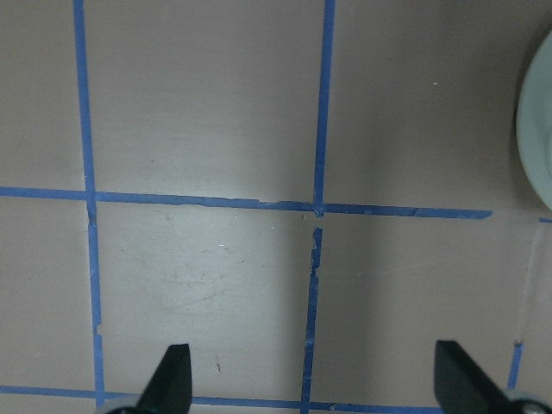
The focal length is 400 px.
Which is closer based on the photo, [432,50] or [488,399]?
[488,399]

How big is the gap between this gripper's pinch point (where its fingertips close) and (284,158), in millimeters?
275

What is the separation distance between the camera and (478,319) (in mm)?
451

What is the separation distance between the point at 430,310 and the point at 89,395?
1.342 feet

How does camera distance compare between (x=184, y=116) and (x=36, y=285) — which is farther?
(x=36, y=285)

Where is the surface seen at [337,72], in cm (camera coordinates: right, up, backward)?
(5.9, 13.4, -39.5)

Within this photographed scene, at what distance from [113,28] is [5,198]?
211mm

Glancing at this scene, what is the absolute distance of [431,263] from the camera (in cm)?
43.7

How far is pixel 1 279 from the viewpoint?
441 mm

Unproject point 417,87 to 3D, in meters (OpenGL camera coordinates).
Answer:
(0.139, 0.120, -0.398)

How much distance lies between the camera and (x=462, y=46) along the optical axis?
1.277 feet

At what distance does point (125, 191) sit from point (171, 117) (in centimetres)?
9.2

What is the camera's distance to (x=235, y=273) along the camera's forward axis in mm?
439

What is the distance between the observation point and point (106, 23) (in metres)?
0.385

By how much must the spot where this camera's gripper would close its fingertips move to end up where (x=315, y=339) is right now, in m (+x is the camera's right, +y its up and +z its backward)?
(0.030, -0.092, -0.296)

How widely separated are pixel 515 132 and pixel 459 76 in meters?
0.083

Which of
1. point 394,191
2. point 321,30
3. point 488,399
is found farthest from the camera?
point 394,191

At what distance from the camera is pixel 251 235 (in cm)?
43.0

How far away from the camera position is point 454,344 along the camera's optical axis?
14.1 centimetres

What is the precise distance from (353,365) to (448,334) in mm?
114

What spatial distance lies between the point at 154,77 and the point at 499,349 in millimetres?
481

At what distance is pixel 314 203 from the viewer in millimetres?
423

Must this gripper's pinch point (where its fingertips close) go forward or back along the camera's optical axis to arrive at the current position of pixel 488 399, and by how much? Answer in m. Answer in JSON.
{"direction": "back", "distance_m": 0.051}

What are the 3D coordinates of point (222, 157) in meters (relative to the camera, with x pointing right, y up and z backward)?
(-0.057, 0.053, -0.412)

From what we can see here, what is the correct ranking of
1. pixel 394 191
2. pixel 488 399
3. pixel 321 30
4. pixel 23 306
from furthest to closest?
1. pixel 23 306
2. pixel 394 191
3. pixel 321 30
4. pixel 488 399

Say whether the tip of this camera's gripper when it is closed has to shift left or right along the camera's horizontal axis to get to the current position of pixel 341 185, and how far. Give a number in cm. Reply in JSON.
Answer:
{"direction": "right", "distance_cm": 5.4}

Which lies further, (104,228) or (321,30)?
(104,228)
